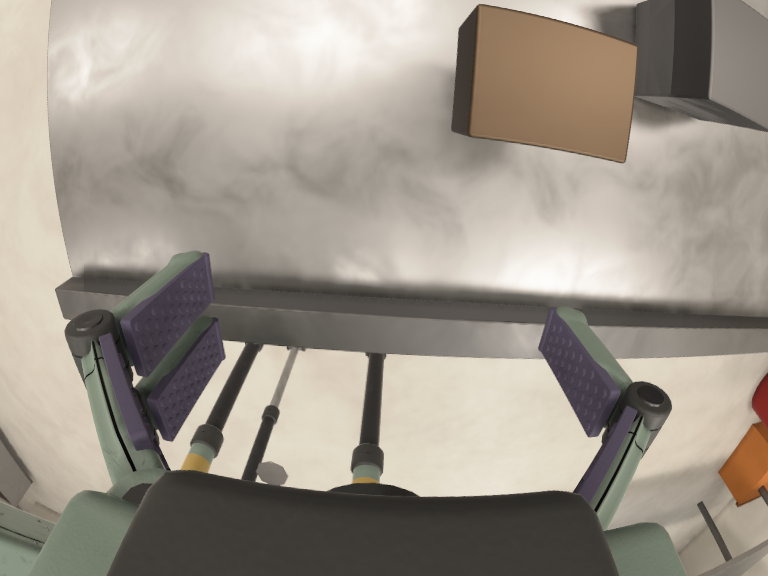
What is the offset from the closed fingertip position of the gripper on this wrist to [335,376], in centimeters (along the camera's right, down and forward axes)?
(-18.3, 32.4, 128.0)

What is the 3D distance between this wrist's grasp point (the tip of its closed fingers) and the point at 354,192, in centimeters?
16.0

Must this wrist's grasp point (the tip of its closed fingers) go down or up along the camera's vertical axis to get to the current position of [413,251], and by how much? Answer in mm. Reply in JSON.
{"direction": "up", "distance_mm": 39}

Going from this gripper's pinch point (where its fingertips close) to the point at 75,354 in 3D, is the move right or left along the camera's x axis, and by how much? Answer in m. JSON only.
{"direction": "left", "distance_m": 0.074}

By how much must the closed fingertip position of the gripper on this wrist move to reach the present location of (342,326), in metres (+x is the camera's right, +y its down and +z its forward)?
(-0.030, 0.018, 0.151)

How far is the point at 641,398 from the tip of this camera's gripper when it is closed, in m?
0.087

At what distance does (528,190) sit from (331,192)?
146mm

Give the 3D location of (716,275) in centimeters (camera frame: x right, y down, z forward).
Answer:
(34.1, -1.3, 28.7)

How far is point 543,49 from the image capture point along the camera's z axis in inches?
5.09

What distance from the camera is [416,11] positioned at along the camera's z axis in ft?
0.692

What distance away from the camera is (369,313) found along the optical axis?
0.919 ft

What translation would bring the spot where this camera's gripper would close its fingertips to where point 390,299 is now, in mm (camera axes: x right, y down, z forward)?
(6, -2, 170)

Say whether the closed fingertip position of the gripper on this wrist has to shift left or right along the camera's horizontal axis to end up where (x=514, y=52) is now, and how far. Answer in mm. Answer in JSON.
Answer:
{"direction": "right", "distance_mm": 55}

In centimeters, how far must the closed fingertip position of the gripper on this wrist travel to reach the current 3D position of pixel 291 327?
16.9

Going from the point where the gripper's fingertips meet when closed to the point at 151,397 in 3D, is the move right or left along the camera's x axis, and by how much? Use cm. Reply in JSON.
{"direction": "left", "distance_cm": 6.5}

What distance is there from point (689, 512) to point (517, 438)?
241.0cm

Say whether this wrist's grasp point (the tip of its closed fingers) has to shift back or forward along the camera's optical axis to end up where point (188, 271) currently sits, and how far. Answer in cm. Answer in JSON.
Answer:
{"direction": "back", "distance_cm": 2.4}

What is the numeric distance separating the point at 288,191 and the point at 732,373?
233.8cm

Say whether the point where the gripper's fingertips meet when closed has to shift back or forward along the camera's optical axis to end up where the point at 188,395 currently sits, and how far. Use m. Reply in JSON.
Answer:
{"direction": "back", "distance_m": 0.022}

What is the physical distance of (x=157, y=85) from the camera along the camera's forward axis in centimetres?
23.0
